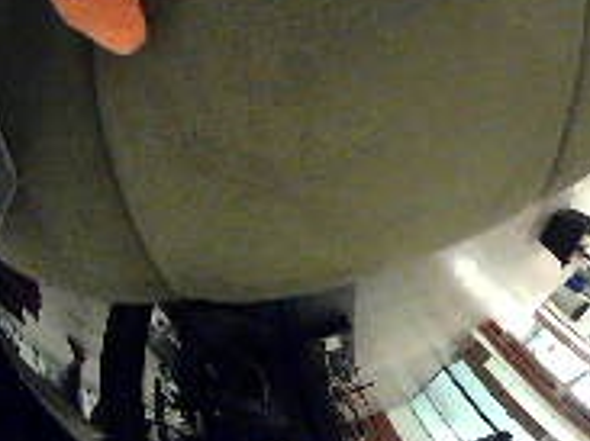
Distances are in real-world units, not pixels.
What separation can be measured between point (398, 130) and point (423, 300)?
1453mm

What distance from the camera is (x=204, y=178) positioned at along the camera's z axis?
178mm

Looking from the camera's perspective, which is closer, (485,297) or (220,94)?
(220,94)

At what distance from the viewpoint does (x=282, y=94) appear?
14.4cm

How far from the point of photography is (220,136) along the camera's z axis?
0.159 m

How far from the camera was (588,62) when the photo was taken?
0.123 m

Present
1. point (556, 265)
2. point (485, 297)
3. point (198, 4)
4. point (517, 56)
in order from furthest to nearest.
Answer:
point (556, 265) > point (485, 297) > point (517, 56) > point (198, 4)

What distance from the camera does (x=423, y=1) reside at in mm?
102

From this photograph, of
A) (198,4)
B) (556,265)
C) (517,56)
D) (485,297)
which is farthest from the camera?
(556,265)

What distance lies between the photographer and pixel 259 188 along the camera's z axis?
0.615ft

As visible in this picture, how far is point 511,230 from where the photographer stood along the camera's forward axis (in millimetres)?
1142

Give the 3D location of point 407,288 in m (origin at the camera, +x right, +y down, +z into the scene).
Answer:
(0.541, 0.380, 1.192)

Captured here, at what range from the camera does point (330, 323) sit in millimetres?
554

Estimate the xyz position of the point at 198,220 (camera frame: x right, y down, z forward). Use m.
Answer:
(-0.077, 0.004, 0.201)

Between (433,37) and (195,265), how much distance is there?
0.282 meters

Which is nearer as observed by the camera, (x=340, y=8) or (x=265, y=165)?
(x=340, y=8)

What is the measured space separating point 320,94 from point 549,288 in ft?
15.916

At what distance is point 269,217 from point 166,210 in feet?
0.269

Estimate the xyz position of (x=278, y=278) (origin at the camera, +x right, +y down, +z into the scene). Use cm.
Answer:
(-1.7, 5.8, 25.8)

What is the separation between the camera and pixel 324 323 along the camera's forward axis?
54.9 cm

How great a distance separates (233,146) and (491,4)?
9.65 inches

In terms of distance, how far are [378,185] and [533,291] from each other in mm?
3673

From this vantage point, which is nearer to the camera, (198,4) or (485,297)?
(198,4)
